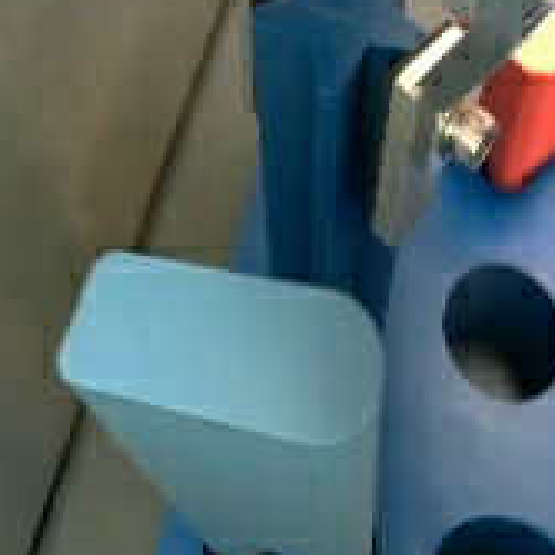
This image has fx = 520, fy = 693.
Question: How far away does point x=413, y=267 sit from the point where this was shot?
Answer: Point x=413, y=267 sits about 20.2 centimeters away.

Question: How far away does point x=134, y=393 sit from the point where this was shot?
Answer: Point x=134, y=393 sits about 8.4 centimeters away.

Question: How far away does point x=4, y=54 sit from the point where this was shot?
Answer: Point x=4, y=54 sits about 25.1 centimeters away.

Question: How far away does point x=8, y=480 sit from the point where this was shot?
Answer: Point x=8, y=480 sits about 22.3 centimeters away.

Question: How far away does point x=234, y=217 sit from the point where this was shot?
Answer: Point x=234, y=217 sits about 28.8 centimeters away.

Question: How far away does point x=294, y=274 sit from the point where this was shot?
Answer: Point x=294, y=274 sits about 15.6 centimeters away.

